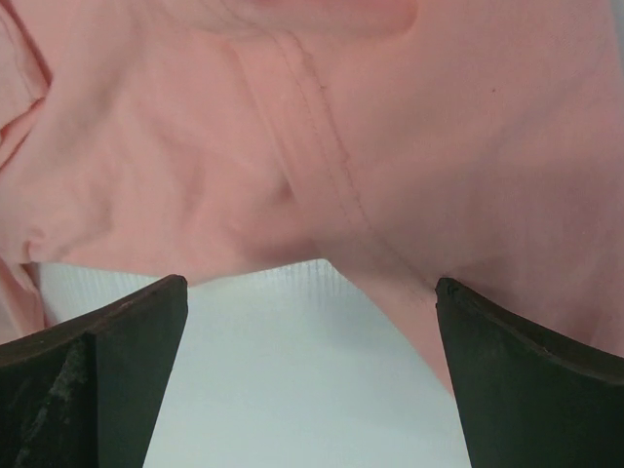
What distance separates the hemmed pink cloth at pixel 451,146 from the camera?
14.0 cm.

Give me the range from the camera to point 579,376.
6.3 cm.

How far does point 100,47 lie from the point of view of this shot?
18.5 cm.

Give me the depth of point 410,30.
13.4 cm.

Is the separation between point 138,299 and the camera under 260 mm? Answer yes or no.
Yes.

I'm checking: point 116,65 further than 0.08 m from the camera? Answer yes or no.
Yes.

